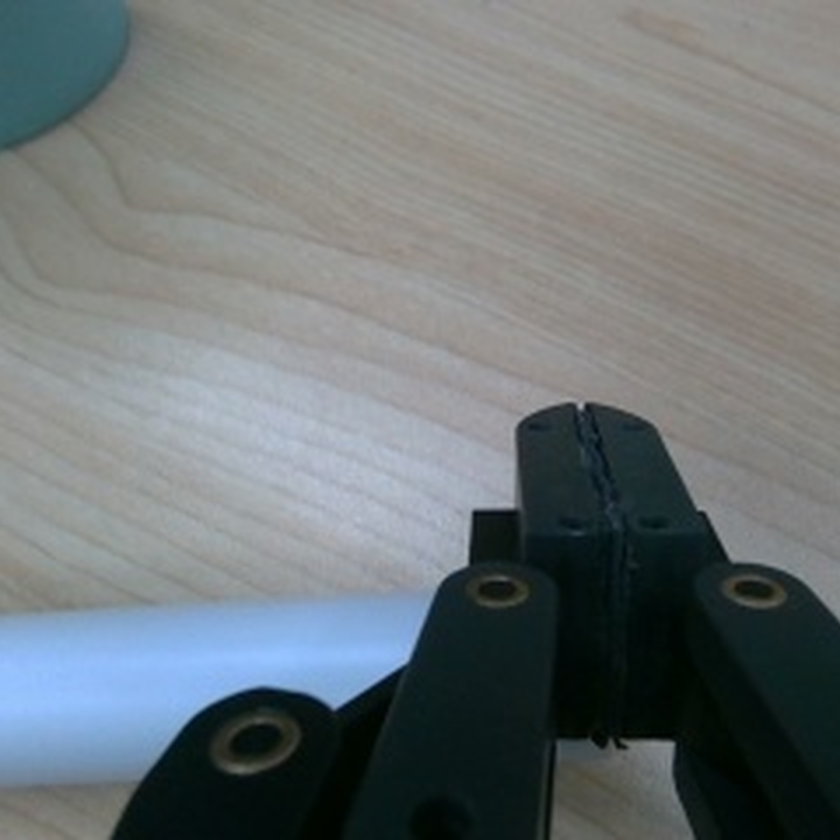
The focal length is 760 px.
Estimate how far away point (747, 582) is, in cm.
7.2
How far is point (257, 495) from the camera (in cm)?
14.0
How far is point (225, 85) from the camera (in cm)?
18.7
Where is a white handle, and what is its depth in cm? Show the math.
Location: (19, 698)
Endpoints: (98, 614), (107, 778)
Size in pixels = √((107 − 98)² + (778 − 614)²) = 164 px
Physical size ≈ 2.4 cm
Distance = focal length × physical size / size in pixels = 760 × 2.4 / 164 = 11.1 cm
